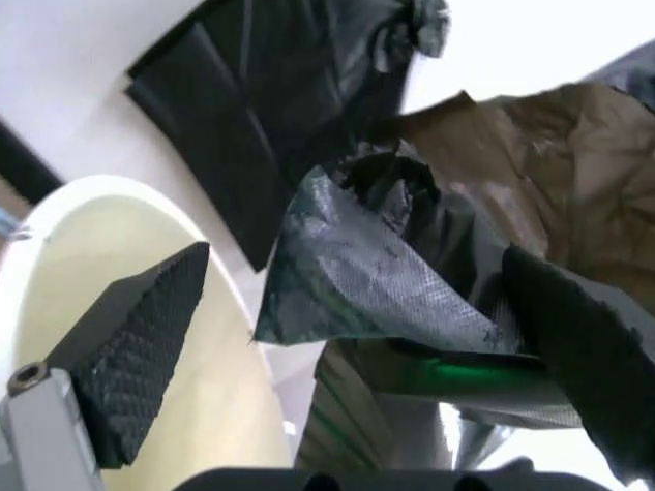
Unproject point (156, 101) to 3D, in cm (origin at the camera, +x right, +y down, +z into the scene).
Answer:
(-21.9, -13.8, 42.8)

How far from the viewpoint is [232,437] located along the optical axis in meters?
0.345

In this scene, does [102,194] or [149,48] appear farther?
[149,48]

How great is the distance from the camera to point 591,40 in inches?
23.71

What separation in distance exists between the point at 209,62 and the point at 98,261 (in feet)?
0.791

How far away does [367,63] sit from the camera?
19.14 inches

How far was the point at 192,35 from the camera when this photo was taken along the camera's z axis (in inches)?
15.79

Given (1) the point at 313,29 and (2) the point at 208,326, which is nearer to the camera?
(2) the point at 208,326

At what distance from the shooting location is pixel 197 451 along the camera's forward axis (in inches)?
13.58

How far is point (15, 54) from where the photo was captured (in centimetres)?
39.2

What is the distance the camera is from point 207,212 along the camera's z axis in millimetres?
566

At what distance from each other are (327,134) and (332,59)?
84 millimetres

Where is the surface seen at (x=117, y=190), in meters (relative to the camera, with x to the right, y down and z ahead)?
(-0.144, -0.028, 0.229)

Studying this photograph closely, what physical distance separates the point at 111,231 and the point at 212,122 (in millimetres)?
238

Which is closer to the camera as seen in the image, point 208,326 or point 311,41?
point 208,326

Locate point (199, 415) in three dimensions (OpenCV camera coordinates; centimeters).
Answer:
(-13.6, 13.5, 35.3)

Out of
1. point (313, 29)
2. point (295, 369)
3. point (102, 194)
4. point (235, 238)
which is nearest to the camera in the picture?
point (102, 194)

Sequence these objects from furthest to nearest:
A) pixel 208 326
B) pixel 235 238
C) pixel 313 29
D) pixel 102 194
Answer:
pixel 235 238 → pixel 313 29 → pixel 208 326 → pixel 102 194

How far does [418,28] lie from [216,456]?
47.8 cm

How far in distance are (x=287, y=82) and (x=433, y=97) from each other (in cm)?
26.0

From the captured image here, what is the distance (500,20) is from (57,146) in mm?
670

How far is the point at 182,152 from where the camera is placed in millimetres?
478

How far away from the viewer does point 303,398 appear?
802 mm
